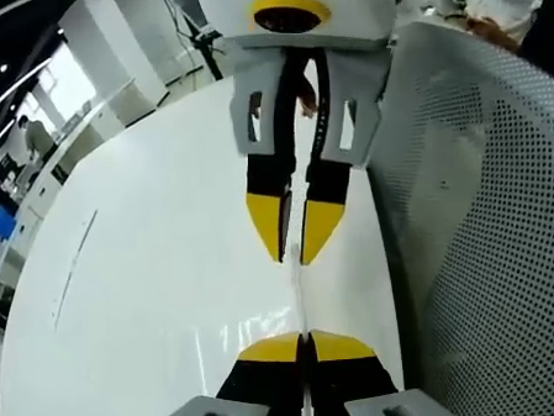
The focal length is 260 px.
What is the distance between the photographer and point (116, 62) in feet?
10.438

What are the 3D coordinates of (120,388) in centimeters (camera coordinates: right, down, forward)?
(-19.9, 21.6, 22.0)

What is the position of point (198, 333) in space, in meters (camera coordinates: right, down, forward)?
(-0.082, 0.126, 0.236)

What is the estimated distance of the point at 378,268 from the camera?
21.0 centimetres

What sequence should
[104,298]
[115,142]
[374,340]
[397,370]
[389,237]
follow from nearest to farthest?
[397,370], [374,340], [389,237], [104,298], [115,142]

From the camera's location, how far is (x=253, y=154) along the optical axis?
0.148m

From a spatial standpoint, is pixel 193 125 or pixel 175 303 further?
pixel 193 125

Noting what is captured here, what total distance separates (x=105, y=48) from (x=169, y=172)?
4.404 meters

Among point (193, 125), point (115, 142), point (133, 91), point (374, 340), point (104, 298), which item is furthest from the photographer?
point (133, 91)

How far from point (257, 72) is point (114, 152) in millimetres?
869

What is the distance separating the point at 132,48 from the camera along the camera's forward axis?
11.027 ft

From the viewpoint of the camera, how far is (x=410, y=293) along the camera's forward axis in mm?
193

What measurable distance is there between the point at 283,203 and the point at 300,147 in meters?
0.219

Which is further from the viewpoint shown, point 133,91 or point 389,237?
point 133,91

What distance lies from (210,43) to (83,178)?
67.5cm

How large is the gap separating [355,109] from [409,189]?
118mm

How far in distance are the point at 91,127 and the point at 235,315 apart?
3.224m

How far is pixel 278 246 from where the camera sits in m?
0.171

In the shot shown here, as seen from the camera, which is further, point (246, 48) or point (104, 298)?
point (104, 298)

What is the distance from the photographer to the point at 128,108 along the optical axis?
360.0 cm

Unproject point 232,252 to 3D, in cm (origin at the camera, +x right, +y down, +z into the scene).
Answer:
(-5.0, 4.9, 28.5)

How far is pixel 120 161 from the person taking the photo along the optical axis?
0.672 m

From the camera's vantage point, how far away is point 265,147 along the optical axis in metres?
0.144
